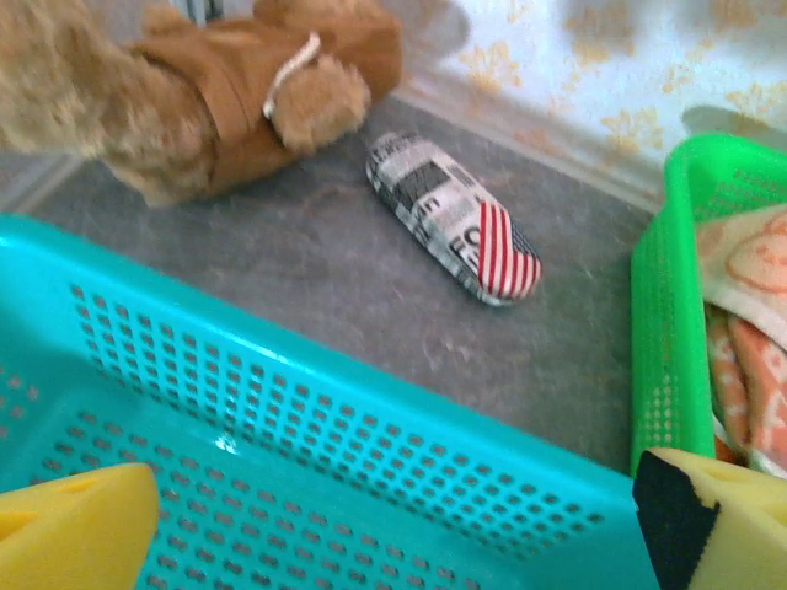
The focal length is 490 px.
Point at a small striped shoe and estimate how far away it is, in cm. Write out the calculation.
Pixel: (449, 215)
Endpoints: (375, 139), (529, 293)
Size in pixels = √((529 − 375)² + (293 − 139)²) = 218 px
True size ≈ 16.5 cm
Depth = focal length × true size / size in pixels = 490 × 16.5 / 218 = 37.1 cm
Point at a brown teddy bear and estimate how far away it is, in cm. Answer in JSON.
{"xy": [209, 86], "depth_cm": 27.3}
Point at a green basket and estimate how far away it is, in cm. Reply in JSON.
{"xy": [664, 331], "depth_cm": 30.0}
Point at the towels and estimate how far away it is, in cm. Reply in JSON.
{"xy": [753, 331], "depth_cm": 30.7}
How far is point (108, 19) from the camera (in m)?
0.393
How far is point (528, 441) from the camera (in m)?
0.197
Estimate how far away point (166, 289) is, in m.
0.195
